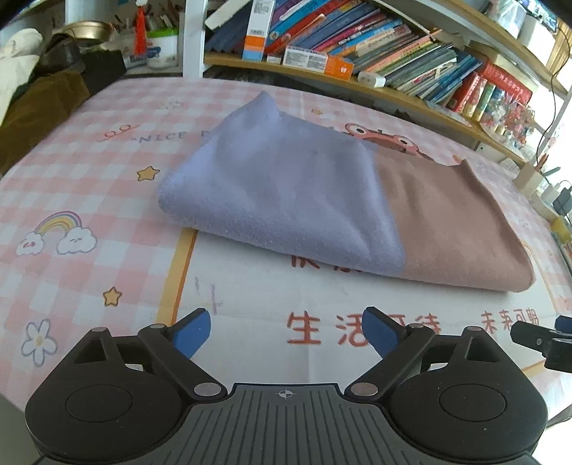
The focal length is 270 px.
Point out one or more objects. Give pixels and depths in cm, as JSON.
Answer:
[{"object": "bookshelf", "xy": [393, 47], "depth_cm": 44.4}, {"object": "folded garment", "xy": [322, 211], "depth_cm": 20.9}, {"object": "desk", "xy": [72, 200], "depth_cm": 20.6}]

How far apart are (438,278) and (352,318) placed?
88 mm

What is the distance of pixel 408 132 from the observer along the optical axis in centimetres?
44.8

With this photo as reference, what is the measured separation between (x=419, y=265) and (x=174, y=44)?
2.111 ft

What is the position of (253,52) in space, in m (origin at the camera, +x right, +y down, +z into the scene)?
(-0.069, -0.394, 0.437)

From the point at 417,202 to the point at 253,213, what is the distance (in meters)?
0.171

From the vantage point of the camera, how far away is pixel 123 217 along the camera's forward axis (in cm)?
20.6

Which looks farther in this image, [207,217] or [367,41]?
[367,41]

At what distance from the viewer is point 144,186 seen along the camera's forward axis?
0.234 meters

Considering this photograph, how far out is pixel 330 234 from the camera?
19.5 cm

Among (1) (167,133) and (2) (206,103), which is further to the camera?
(2) (206,103)

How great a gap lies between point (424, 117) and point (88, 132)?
84.4 cm

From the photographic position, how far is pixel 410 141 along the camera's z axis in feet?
1.380

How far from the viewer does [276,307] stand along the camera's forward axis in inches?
7.26

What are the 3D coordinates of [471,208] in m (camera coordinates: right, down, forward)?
(0.229, -0.048, 0.273)

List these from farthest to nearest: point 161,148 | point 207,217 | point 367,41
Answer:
point 367,41, point 161,148, point 207,217

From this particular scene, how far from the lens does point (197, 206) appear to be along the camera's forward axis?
18.3 cm

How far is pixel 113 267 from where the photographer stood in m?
0.176
